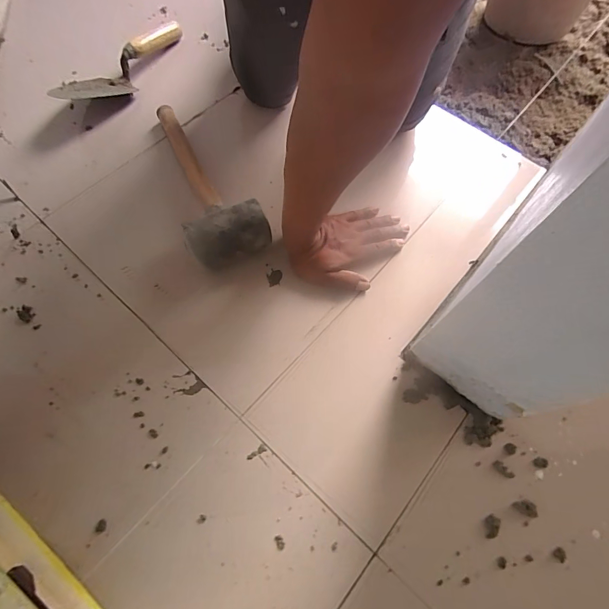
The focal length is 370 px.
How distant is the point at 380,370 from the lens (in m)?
0.46

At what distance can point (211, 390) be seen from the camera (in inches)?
17.43

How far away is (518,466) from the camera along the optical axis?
421 millimetres

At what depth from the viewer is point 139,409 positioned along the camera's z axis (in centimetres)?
43.0

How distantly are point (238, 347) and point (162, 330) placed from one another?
0.322 feet

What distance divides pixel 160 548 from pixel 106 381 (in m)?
0.19

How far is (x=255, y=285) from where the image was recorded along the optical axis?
0.50m

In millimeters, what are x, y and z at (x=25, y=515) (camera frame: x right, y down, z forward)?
(-279, 210, 379)

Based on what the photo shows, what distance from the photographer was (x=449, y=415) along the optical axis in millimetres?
440

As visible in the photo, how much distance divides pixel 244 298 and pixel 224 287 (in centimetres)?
3.3

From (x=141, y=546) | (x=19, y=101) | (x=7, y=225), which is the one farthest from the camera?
(x=19, y=101)

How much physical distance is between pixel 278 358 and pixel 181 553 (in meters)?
0.22

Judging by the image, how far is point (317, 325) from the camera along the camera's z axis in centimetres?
48.1

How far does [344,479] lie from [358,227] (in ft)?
1.04

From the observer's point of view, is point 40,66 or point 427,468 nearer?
point 427,468

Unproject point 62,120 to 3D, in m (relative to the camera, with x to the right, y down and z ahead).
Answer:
(-0.405, -0.309, 0.610)

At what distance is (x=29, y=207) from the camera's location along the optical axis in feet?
1.75

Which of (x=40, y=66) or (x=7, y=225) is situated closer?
(x=7, y=225)

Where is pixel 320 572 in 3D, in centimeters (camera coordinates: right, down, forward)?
(1.5, 26.3, 37.8)

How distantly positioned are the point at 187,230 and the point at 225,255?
5.4 cm

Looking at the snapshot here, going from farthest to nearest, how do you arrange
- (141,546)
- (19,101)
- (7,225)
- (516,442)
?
1. (19,101)
2. (7,225)
3. (516,442)
4. (141,546)

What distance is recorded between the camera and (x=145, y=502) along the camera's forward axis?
0.39m

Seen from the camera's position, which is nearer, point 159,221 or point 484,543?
point 484,543
